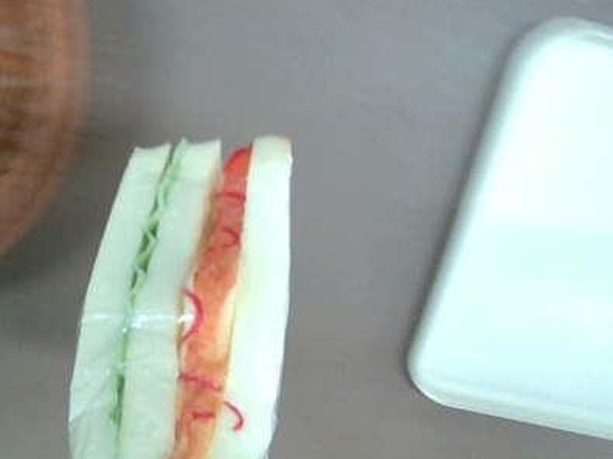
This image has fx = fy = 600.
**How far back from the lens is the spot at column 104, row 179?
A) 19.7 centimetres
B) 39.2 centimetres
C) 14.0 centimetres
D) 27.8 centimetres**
B

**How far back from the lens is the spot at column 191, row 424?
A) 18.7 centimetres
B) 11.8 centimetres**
B

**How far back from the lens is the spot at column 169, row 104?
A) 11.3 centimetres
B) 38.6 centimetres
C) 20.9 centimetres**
B

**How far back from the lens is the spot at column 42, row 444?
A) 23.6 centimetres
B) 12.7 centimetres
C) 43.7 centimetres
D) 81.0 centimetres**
C

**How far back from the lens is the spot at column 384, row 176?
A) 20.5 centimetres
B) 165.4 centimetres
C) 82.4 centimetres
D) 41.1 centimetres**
D

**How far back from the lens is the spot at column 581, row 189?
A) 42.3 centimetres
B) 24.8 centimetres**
A

